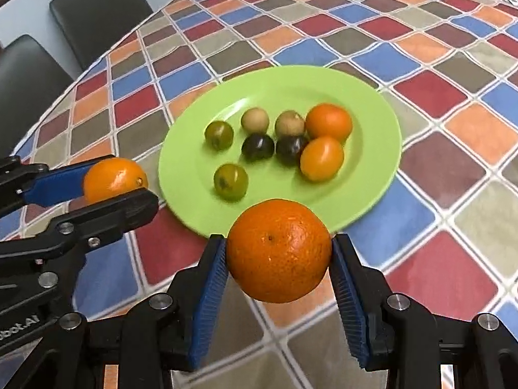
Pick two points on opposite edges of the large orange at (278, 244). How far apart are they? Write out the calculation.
Real size ≈ 3.9 cm
Edges: (278, 199), (278, 303)
Apparent size = 303 - 199 = 104 px
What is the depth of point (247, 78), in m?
0.35
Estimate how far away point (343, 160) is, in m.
0.25
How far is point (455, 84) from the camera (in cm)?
32.1
